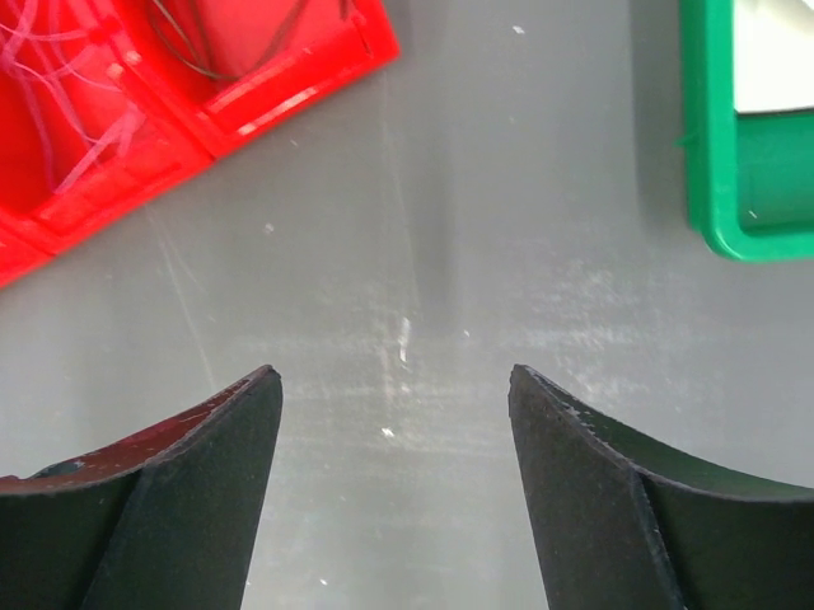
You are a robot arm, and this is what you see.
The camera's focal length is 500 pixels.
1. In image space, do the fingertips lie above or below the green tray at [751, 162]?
In the picture, the fingertips are below the green tray at [751, 162].
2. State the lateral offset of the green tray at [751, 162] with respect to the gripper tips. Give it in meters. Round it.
With respect to the gripper tips, the lateral displacement of the green tray at [751, 162] is 0.19 meters to the right.
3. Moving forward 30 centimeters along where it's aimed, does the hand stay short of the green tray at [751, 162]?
No
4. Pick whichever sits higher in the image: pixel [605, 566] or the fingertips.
In the image, the fingertips appear higher than pixel [605, 566].
